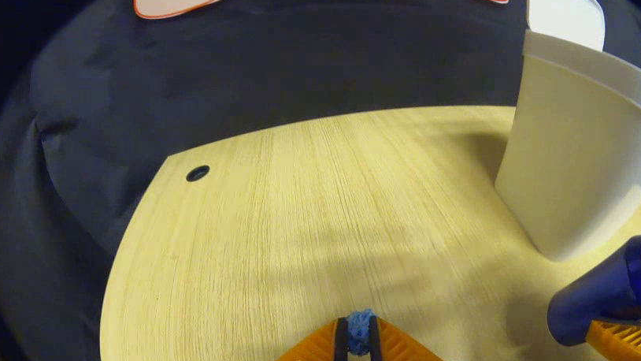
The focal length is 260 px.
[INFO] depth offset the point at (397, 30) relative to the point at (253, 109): -8.5 cm
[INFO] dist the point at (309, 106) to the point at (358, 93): 8.7 cm
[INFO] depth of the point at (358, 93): 41.3 cm
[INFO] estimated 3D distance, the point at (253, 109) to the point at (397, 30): 27.9 cm
